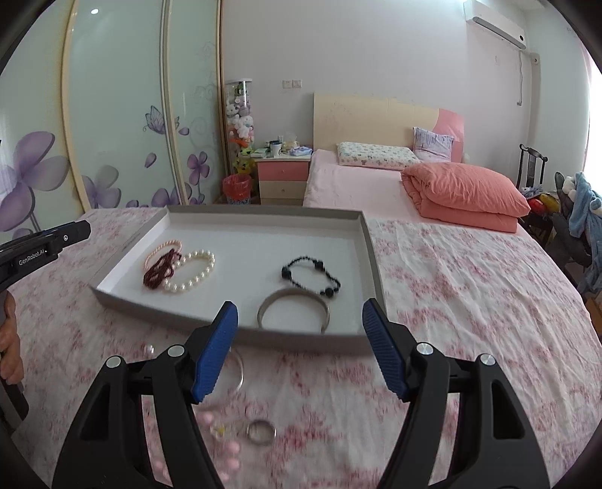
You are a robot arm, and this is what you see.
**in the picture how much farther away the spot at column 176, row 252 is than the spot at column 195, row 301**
5.6 cm

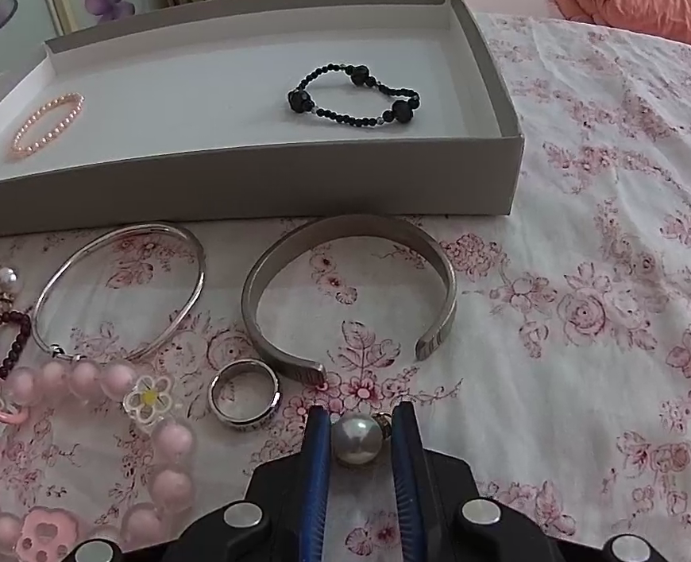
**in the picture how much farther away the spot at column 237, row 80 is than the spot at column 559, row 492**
16.2 cm

